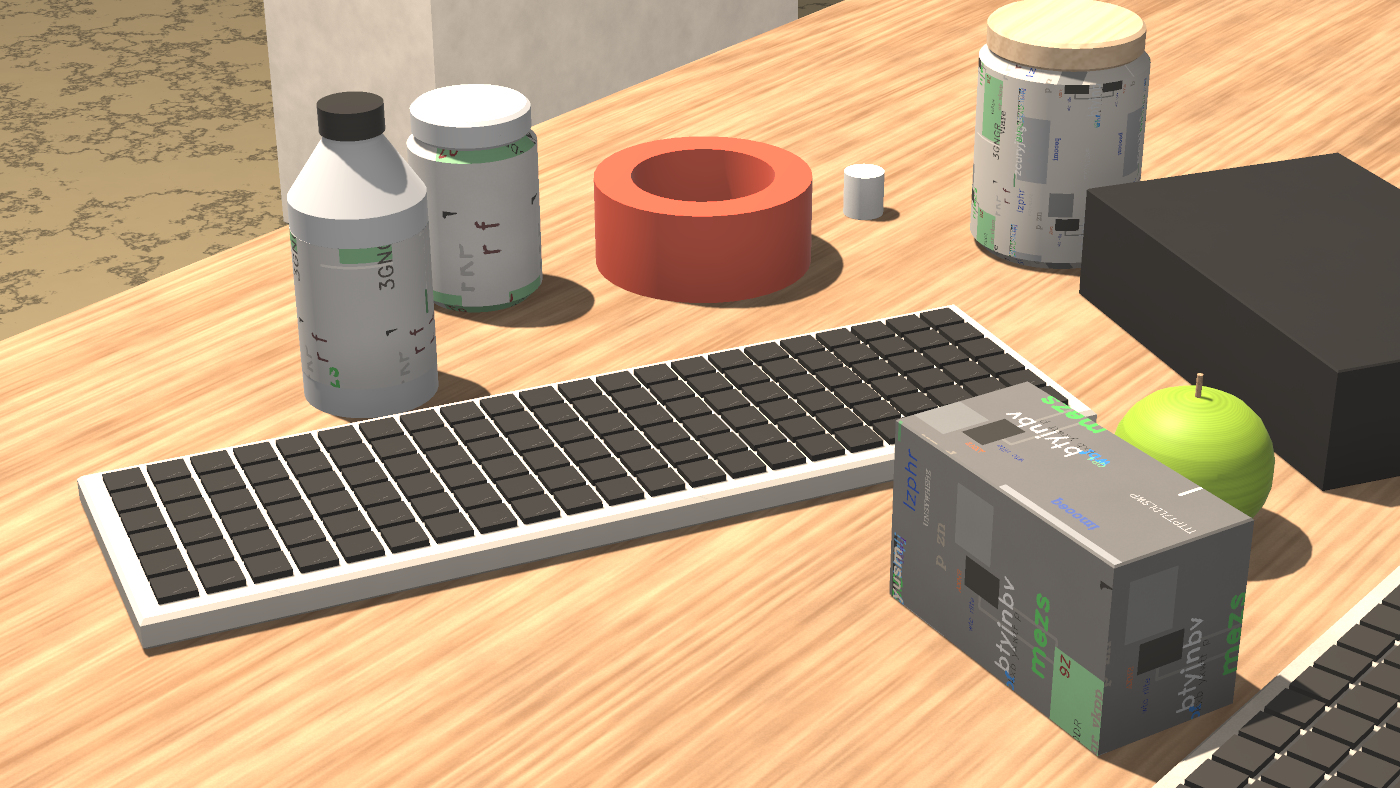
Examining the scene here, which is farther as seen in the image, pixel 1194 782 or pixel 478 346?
pixel 478 346

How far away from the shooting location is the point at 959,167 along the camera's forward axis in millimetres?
1370

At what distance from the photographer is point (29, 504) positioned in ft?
3.332

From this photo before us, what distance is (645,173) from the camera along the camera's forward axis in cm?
125.4

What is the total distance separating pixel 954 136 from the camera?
141.6 centimetres

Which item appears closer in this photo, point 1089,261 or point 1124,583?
point 1124,583

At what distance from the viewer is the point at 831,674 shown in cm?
89.5

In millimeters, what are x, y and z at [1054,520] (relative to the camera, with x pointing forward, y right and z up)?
(838, 127, -45)

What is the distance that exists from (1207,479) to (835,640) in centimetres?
16.7

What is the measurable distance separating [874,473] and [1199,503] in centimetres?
20.3

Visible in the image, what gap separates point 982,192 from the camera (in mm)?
1242

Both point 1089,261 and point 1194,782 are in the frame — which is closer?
point 1194,782

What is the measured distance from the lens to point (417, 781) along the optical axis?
0.835 meters

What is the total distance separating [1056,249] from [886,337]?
0.485 ft

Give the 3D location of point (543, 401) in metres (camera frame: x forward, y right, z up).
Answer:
(1.064, -0.071, -0.003)

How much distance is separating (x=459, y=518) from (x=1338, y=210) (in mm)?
476

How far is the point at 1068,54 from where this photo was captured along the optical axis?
1182 mm
